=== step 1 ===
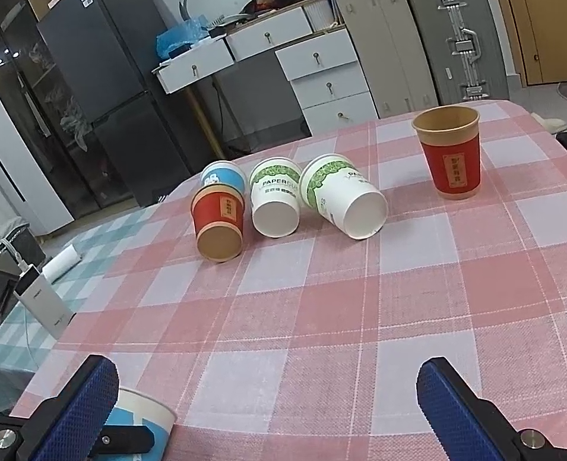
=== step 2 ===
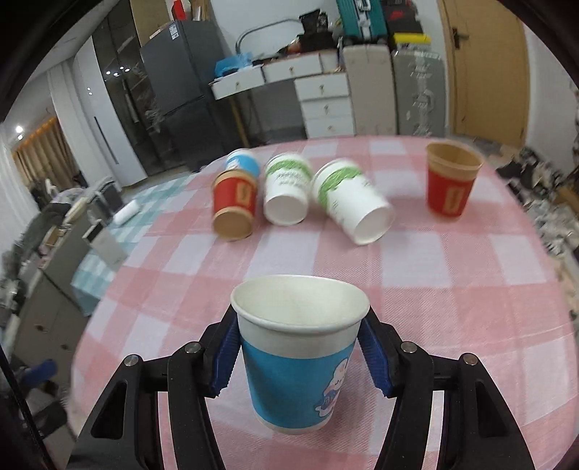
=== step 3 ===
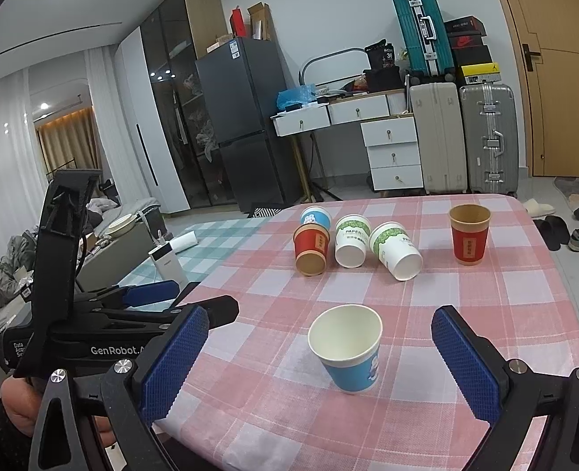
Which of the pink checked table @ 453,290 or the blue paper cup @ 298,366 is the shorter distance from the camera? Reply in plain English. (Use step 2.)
Between the pink checked table @ 453,290 and the blue paper cup @ 298,366, the one closer to the camera is the blue paper cup.
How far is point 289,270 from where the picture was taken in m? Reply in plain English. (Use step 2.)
Point 289,270 is at a depth of 0.244 m.
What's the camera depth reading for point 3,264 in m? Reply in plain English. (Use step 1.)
Point 3,264 sits 0.978 m from the camera.
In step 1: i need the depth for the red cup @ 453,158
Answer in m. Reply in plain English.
The red cup @ 453,158 has a depth from the camera of 0.336 m.
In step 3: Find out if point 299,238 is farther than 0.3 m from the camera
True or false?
True.
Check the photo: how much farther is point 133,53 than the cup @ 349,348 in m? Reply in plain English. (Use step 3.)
Compared with the cup @ 349,348, point 133,53 is farther from the lens by 1.959 m.
